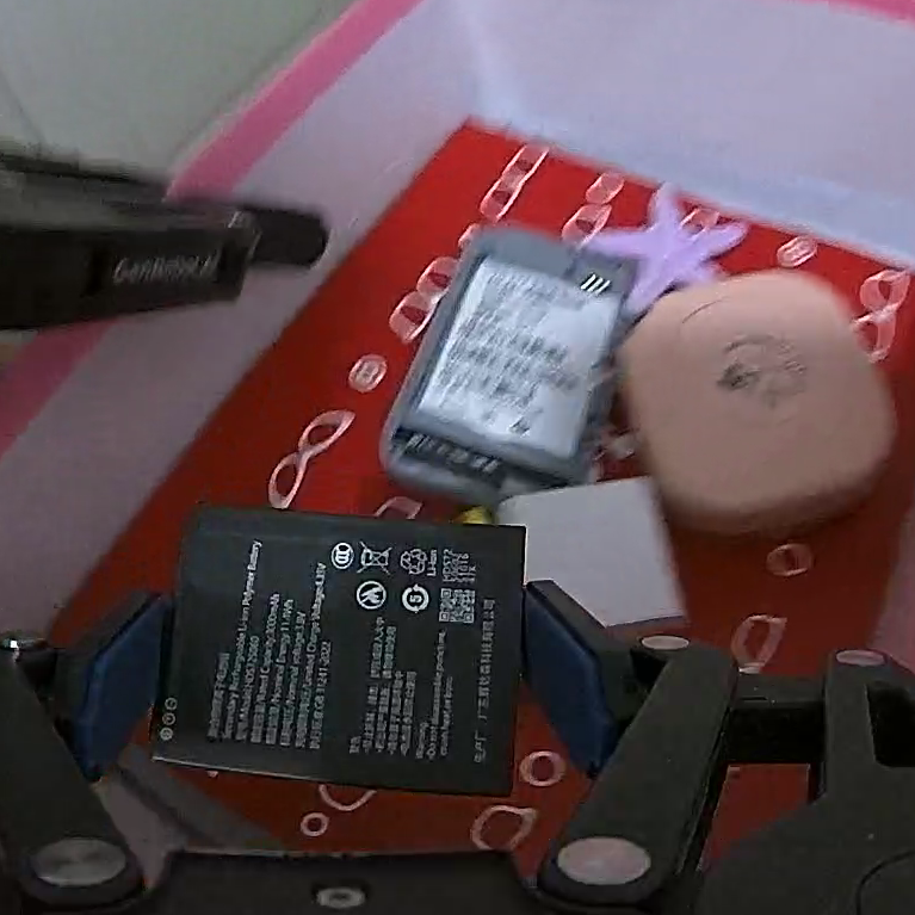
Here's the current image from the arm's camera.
**Question:** Sorting objects by depth in ascending order, with depth measured from the camera, which comes last, the black battery pack seen at (328, 648) or the small battery seen at (501, 410)?
**Answer:** The small battery

**Question:** If a sheet slid horizontally across the camera's lens and covered the small battery seen at (501, 410) before the black battery pack seen at (328, 648), which side did it come in from, left or right?
**Answer:** Right

**Question:** To slide the black battery pack seen at (328, 648) toward the small battery seen at (501, 410), which way should I push it, left or right, from the camera's view?
**Answer:** Right

